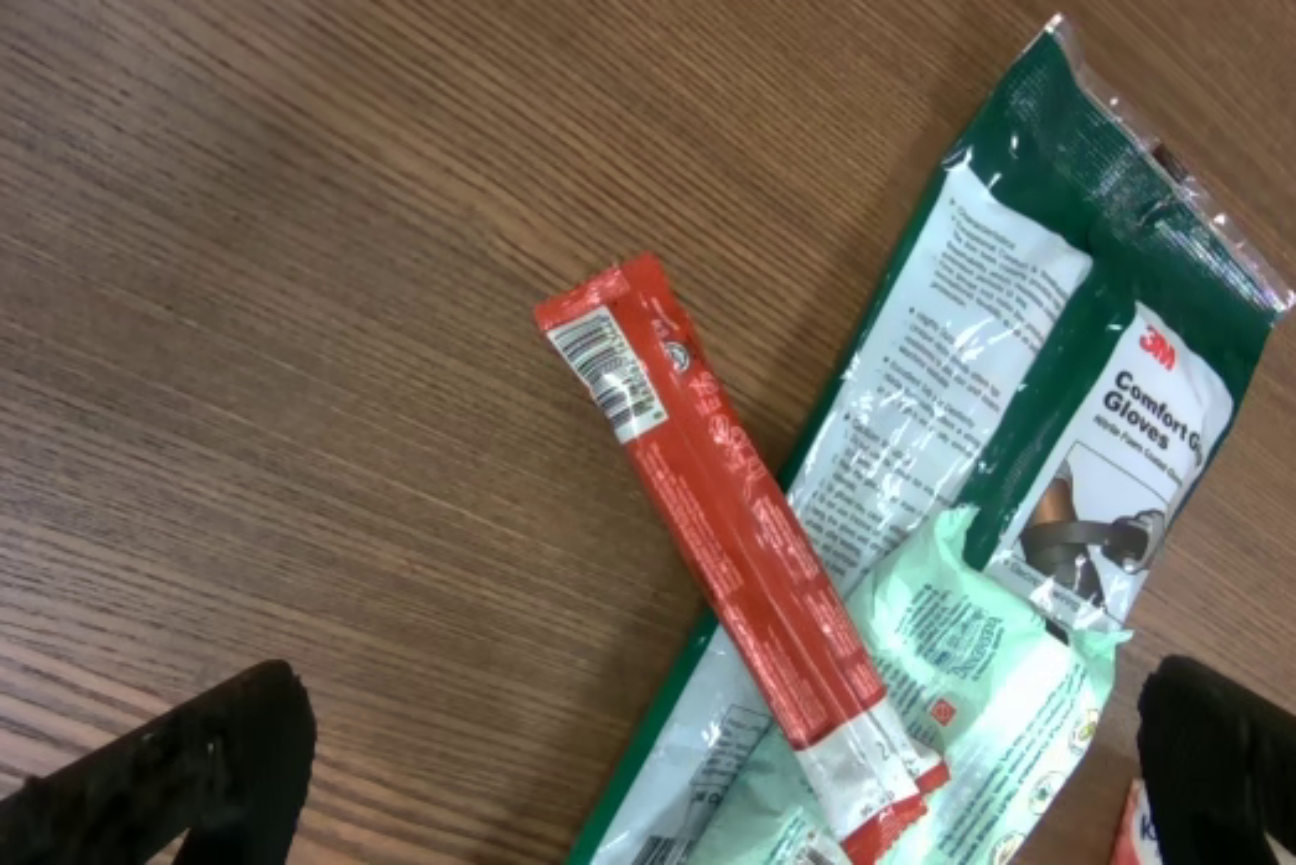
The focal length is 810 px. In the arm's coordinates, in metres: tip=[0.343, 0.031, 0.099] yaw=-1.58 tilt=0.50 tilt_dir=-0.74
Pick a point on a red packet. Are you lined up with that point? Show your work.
Red packet: at (729, 568)
Spot straight below the gripper: (572, 515)
Error right in the image: about 0.033 m
Error up in the image: about -0.010 m
Image right, in the arm's axes = (cos(yaw), sin(yaw)) = (cos(-1.58), sin(-1.58)) = (-0.009, -1.000)
Image up, in the arm's axes = (-sin(yaw), cos(yaw)) = (1.000, -0.009)
Move = error right * image right + error up * image up = 0.033 * (-0.009, -1.000) + (-0.010) * (1.000, -0.009) = (-0.010, -0.033) m
Target = tip + move = (0.343, 0.031) + (-0.010, -0.033) = (0.333, -0.002) m
Distance to move = sqrt((-0.010)^2 + (-0.033)^2) = 0.034 m
Lined up (within 0.02 m)? 0.034 >= 0.02, so no
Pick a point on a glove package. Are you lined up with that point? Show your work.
Glove package: at (1027, 444)
Spot straight below the gripper: (572, 515)
Error right in the image: about 0.128 m
Error up in the image: about 0.015 m
Image right, in the arm's axes = (cos(yaw), sin(yaw)) = (cos(-1.58), sin(-1.58)) = (-0.009, -1.000)
Image up, in the arm's axes = (-sin(yaw), cos(yaw)) = (1.000, -0.009)
Move = error right * image right + error up * image up = 0.128 * (-0.009, -1.000) + 0.015 * (1.000, -0.009) = (0.014, -0.128) m
Target = tip + move = (0.343, 0.031) + (0.014, -0.128) = (0.357, -0.097) m
Distance to move = sqrt(0.014^2 + (-0.128)^2) = 0.129 m
Lined up (within 0.02 m)? 0.129 >= 0.02, so no
